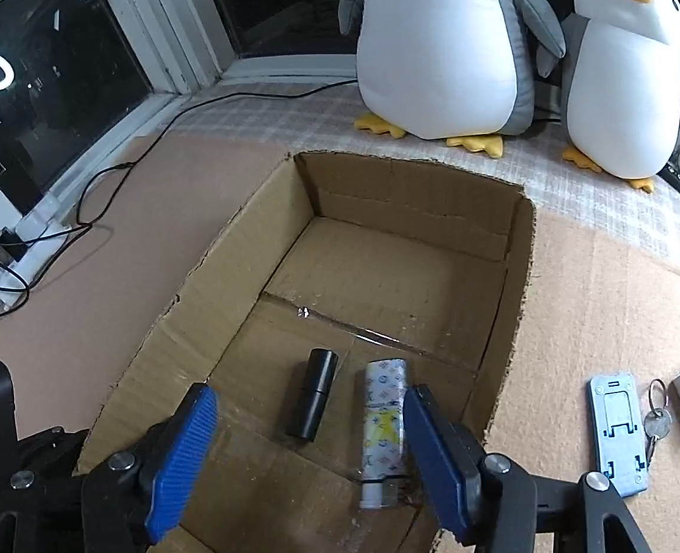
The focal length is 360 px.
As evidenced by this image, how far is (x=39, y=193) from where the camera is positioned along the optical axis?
0.339 m

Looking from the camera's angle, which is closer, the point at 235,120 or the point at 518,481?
the point at 518,481

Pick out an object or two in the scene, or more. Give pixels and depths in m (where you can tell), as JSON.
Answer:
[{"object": "open cardboard box", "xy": [515, 297]}, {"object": "blue phone stand", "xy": [617, 435]}, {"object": "black cylinder", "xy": [313, 399], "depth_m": 0.189}, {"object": "white patterned tube", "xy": [384, 435], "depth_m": 0.172}, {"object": "power strip", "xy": [39, 257], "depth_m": 0.334}]

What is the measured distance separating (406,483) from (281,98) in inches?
18.24

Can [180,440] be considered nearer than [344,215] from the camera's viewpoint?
Yes

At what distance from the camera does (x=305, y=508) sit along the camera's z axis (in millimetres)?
165

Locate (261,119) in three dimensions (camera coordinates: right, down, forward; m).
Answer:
(-0.095, -0.199, 0.422)

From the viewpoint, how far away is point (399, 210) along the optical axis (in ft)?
0.821

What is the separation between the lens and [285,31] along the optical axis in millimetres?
460

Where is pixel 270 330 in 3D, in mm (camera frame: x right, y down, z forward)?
(-46, 36, 237)

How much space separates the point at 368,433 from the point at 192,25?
0.605 metres

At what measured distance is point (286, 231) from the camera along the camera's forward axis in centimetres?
26.5

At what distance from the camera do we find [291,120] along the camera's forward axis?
405 mm

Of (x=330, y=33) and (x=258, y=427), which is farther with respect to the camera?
(x=330, y=33)

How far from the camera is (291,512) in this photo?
16.4 cm

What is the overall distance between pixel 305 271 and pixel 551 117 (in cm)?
33.0

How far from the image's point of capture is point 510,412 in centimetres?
18.4

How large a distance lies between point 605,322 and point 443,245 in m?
0.132
